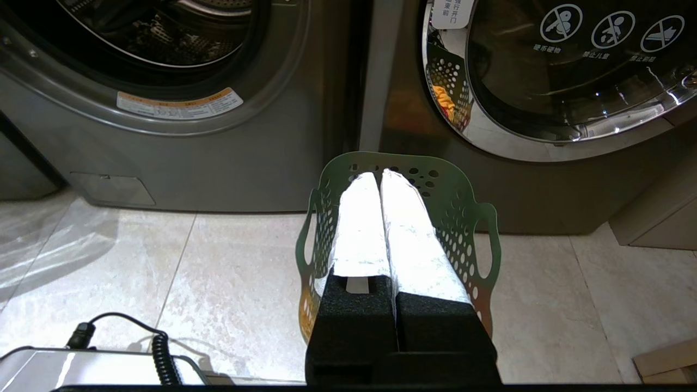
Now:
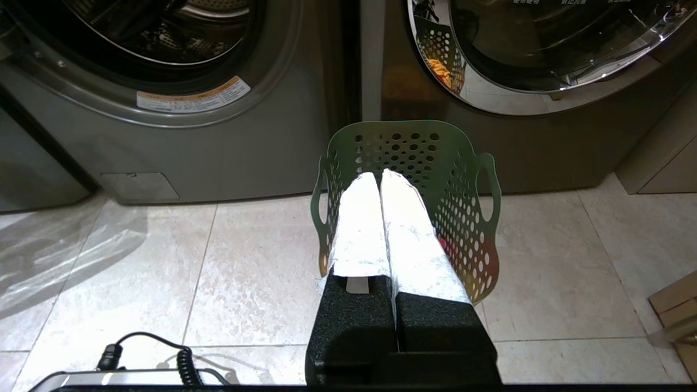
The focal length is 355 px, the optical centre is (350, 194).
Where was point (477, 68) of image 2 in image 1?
[484, 106]
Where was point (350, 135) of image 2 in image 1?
[345, 163]
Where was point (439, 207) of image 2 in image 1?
hidden
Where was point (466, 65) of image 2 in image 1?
[473, 102]
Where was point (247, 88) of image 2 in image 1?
[239, 101]
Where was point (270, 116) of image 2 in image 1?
[261, 133]
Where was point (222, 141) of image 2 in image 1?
[207, 153]
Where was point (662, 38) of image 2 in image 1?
[678, 102]
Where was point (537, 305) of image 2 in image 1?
[521, 356]
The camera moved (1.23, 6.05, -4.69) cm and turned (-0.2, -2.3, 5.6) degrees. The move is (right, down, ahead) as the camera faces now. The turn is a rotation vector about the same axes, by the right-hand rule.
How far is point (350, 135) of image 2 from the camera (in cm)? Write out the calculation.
Same point in image 1: (345, 163)
Lens distortion: small
With the camera's turn undone = (345, 163) rotated by (0.2, 2.3, -5.6) degrees = (356, 162)
Shift in y = 162 - 135 = 27 px
Pixels from centre = 162 - 194 = -32 px
Depth = (focal length * move down - pixels from centre * move ahead) / shift = (355 * 6.05 - (-32) * (-4.69)) / 27 = (2147.75 - 150.08) / 27 = 1997.67 / 27 = 74.0 cm
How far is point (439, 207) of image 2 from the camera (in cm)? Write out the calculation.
Same point in image 1: hidden, so can't triangulate
Estimated depth ≈ 87.0 cm
